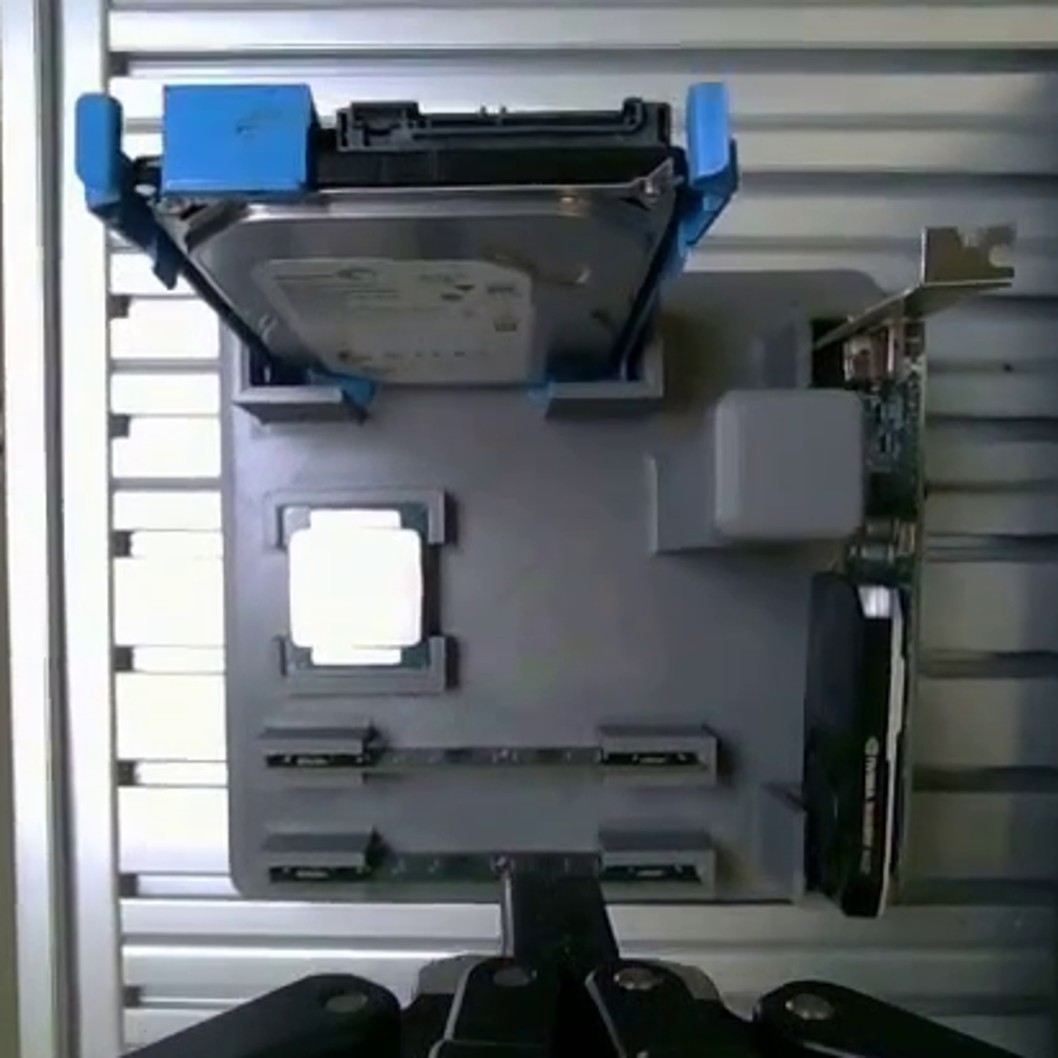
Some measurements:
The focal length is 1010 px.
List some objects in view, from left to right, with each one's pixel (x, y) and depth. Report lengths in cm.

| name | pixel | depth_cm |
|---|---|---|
| gray plastic block | [268, 404] | 30.2 |
| gray plastic block | [327, 756] | 32.1 |
| hard drive | [378, 242] | 20.0 |
| gray plastic block | [643, 391] | 29.3 |
| gray plastic block | [763, 466] | 19.4 |
| green expansion card | [858, 753] | 26.5 |

